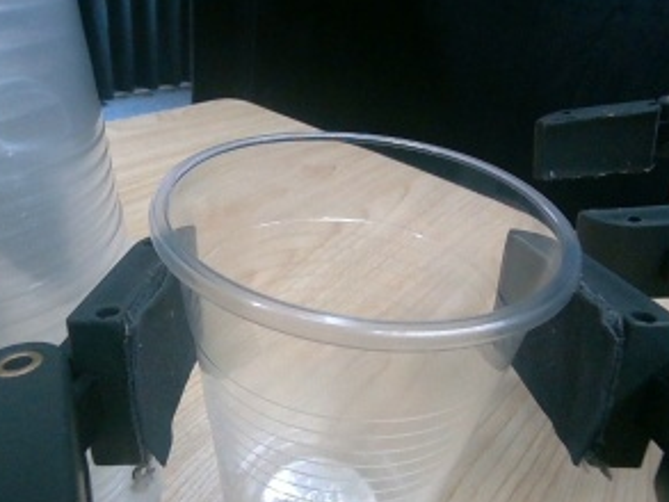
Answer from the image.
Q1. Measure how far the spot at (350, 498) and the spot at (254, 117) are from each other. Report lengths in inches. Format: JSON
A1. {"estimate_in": 18.3}

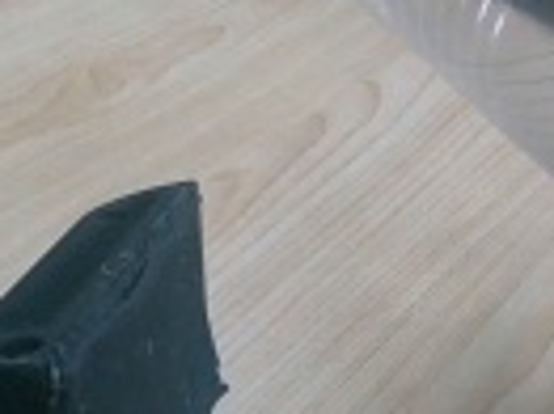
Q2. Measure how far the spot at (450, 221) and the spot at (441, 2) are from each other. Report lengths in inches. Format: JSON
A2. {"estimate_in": 8.8}

